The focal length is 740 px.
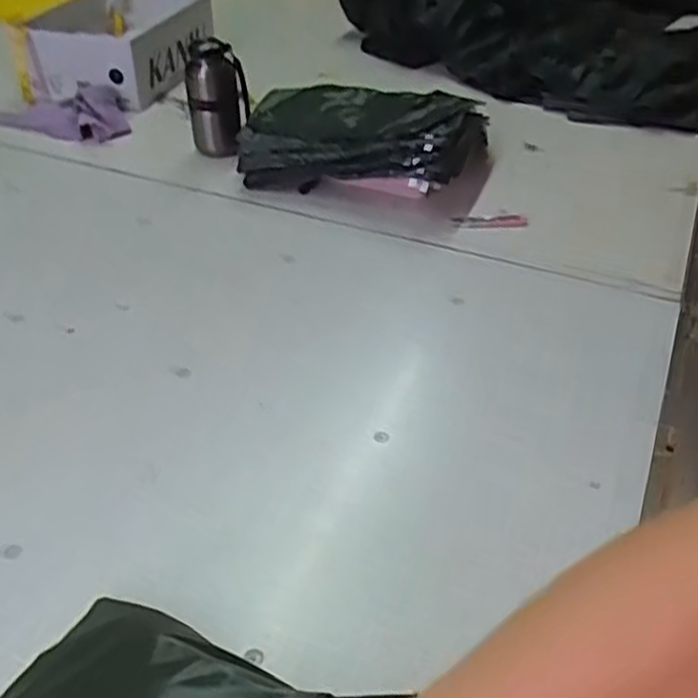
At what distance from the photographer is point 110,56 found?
4.134 feet

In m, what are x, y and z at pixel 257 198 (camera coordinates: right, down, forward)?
(-0.130, -0.215, 1.071)

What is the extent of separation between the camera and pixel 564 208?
3.216 ft

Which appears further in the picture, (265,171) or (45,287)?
(265,171)

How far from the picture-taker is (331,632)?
0.547 metres

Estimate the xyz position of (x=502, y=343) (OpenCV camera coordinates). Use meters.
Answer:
(0.168, -0.006, 0.810)

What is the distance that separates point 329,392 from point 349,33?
1181mm

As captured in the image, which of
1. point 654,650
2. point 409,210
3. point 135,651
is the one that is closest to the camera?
point 654,650

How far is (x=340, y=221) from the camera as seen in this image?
104.0 centimetres

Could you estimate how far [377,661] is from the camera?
53.3cm

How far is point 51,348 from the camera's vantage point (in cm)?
80.5

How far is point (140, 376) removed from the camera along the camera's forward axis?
2.525 ft

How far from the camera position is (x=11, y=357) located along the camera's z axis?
0.790 metres

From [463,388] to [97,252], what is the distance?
0.511 meters

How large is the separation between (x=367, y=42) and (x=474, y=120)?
23.56 inches

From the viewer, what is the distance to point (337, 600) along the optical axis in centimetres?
56.5

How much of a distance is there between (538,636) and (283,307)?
0.575 meters

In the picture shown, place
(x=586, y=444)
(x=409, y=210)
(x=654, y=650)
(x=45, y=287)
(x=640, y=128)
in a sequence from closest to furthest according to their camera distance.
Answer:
(x=654, y=650)
(x=586, y=444)
(x=45, y=287)
(x=409, y=210)
(x=640, y=128)

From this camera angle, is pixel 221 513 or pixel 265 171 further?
pixel 265 171

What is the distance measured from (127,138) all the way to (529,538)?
3.047 feet

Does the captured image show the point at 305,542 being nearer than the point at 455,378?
Yes

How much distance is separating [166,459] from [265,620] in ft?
0.612

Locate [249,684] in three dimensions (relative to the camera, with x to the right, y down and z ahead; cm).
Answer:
(-5.6, 18.7, 41.3)
